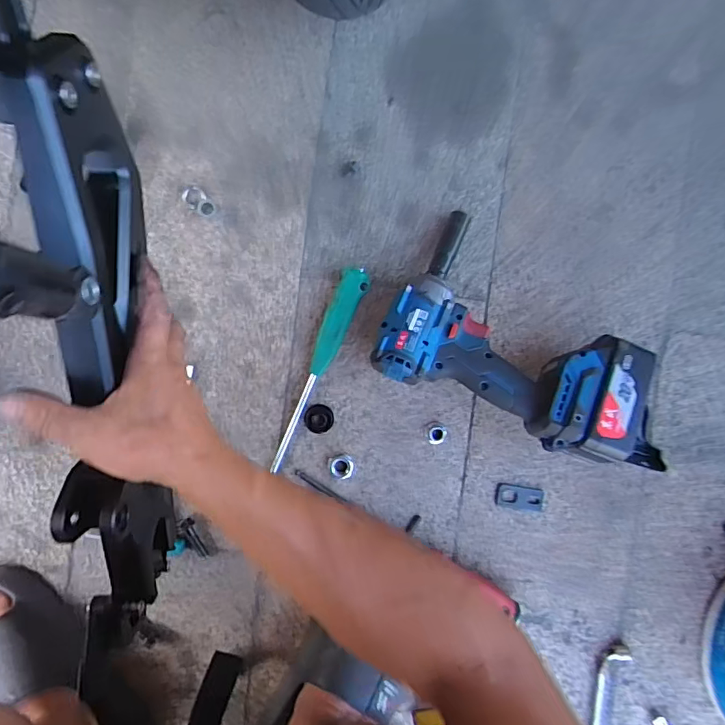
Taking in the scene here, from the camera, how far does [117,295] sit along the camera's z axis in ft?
1.076

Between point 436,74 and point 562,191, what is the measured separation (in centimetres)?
18.2

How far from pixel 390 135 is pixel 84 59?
31.1cm

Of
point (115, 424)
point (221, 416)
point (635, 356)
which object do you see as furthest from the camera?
point (221, 416)

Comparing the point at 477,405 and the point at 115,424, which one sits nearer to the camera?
the point at 115,424

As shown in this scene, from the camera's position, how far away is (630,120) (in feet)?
1.751

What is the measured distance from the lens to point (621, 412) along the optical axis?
0.451 meters

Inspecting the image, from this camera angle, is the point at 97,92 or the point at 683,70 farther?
the point at 683,70

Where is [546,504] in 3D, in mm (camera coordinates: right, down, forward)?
(205, 158, 554)

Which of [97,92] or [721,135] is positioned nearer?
[97,92]

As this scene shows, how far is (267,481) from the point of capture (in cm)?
30.7

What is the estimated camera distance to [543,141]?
53.2cm

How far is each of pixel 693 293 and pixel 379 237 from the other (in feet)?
1.192

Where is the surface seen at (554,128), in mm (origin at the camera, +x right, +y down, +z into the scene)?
(205, -250, 532)

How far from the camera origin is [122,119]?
0.508 meters

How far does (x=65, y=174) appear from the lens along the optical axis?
0.261 m

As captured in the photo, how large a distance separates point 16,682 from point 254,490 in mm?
386

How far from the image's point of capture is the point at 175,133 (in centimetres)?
51.6

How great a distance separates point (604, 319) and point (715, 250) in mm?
150

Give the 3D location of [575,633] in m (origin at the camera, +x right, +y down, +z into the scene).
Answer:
(0.239, 0.304, 0.559)

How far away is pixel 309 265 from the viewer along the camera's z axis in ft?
1.721

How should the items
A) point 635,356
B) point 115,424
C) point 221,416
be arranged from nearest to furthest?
point 115,424
point 635,356
point 221,416

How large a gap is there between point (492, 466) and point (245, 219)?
0.378 metres
